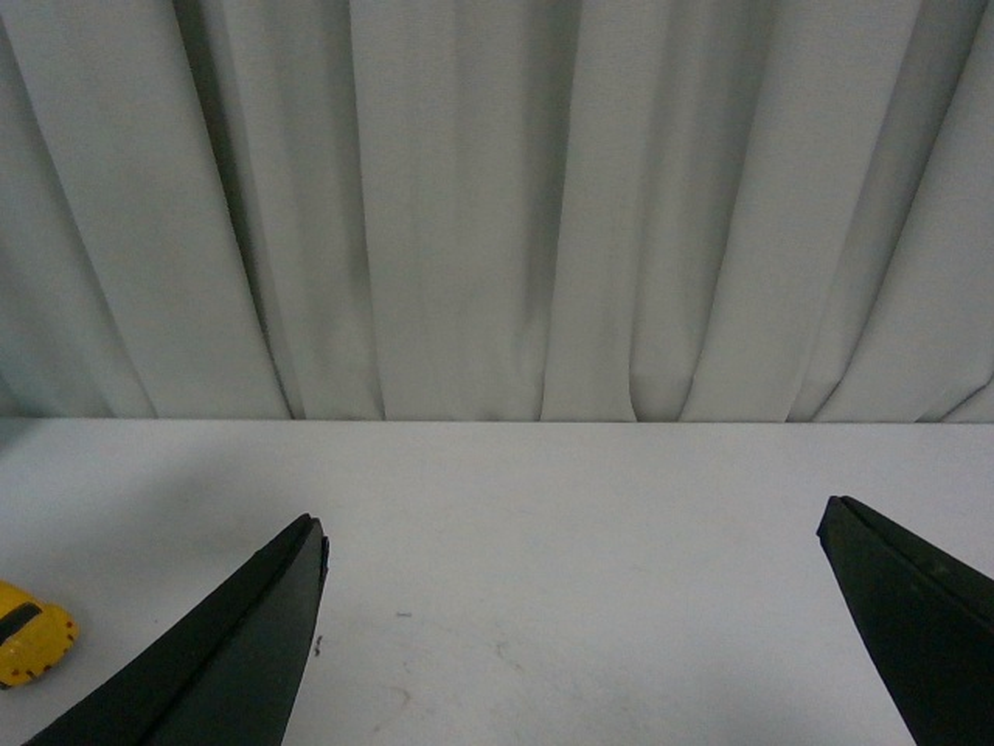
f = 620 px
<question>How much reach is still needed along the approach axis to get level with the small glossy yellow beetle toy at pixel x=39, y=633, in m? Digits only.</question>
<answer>0.158</answer>
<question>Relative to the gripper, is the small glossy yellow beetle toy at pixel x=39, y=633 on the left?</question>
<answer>yes</answer>
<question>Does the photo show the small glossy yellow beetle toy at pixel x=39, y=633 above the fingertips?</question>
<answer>no</answer>
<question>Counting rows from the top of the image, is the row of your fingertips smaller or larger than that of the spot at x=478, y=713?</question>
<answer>smaller</answer>
